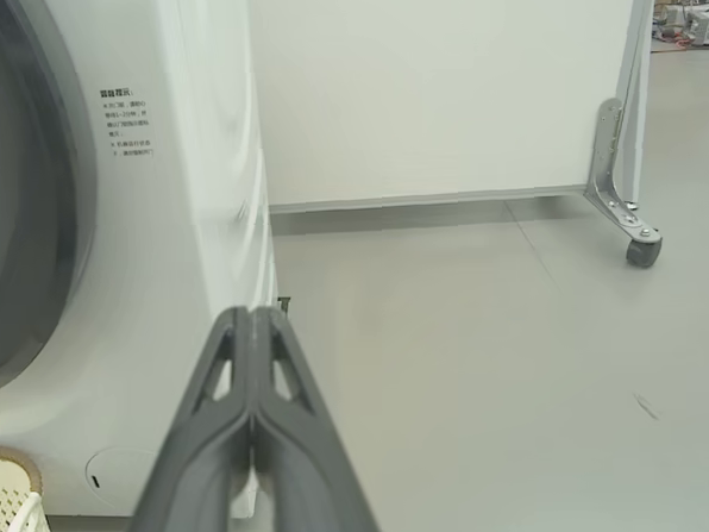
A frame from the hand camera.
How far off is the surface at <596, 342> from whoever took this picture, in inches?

Maybe 36.9 in.

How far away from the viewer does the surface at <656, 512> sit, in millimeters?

It's about 669 mm away.

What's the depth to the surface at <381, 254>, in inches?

About 47.8 in from the camera.

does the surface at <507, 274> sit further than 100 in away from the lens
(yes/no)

No

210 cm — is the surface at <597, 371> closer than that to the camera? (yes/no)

Yes

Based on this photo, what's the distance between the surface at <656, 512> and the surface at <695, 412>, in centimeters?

Best guess: 18.9 cm.

